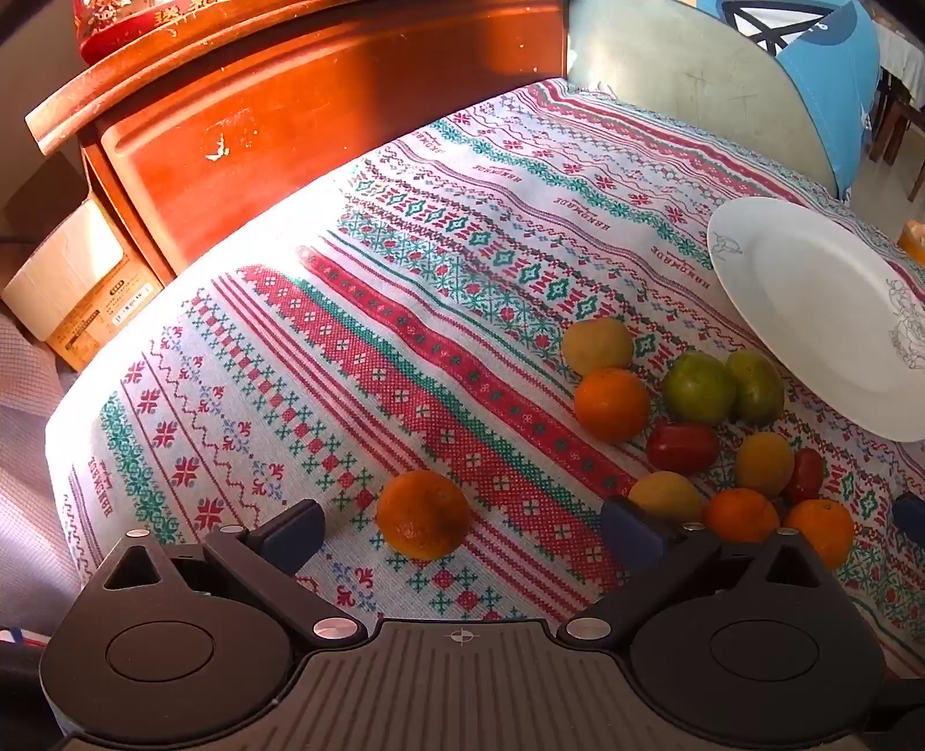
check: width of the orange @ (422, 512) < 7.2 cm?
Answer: yep
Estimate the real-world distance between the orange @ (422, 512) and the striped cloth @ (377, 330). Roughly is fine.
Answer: 10 cm
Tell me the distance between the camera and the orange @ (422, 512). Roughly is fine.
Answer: 13 cm
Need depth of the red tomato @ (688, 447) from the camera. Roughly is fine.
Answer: 15 cm
